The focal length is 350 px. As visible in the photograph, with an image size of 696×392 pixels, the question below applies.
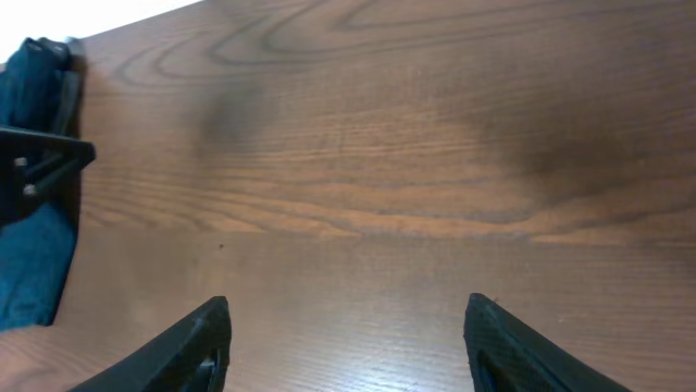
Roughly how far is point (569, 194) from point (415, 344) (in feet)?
0.544

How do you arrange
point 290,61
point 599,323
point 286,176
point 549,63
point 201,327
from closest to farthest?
1. point 201,327
2. point 599,323
3. point 549,63
4. point 286,176
5. point 290,61

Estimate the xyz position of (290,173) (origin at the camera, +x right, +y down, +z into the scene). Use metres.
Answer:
(-0.057, -0.022, 0.377)

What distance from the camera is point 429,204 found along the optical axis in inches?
12.14

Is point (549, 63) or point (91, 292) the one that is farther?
point (91, 292)

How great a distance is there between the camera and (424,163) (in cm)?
32.0

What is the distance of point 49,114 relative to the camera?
0.580m

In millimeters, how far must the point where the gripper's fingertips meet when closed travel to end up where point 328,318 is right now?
234

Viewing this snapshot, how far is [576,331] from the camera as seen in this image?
0.242 m

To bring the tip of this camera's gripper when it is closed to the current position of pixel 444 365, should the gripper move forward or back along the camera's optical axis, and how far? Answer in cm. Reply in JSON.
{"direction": "forward", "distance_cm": 17.3}

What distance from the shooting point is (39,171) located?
28.0cm

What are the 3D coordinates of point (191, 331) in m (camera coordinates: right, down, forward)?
(-0.032, 0.028, 0.073)

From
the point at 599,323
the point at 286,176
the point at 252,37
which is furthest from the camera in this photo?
the point at 252,37

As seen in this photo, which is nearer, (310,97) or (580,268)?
(580,268)

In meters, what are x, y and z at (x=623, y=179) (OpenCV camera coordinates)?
(0.204, -0.011, 0.255)

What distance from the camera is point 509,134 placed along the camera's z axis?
29.7 cm

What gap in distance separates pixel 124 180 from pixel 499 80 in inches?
19.10

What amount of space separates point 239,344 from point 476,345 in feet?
1.018

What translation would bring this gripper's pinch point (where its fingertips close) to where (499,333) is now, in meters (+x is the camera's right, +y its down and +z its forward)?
(0.033, -0.005, -0.021)

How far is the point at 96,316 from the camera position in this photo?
1.427 ft

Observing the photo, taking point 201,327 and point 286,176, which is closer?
point 201,327

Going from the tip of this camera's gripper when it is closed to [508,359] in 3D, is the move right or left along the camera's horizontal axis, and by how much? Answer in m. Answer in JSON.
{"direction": "right", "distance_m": 0.033}

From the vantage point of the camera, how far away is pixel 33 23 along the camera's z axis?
63.5cm

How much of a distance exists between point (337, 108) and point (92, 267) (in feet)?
1.269

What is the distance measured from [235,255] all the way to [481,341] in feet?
1.079

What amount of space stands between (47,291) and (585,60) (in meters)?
0.671

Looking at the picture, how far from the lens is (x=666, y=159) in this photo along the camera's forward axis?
24.8 centimetres
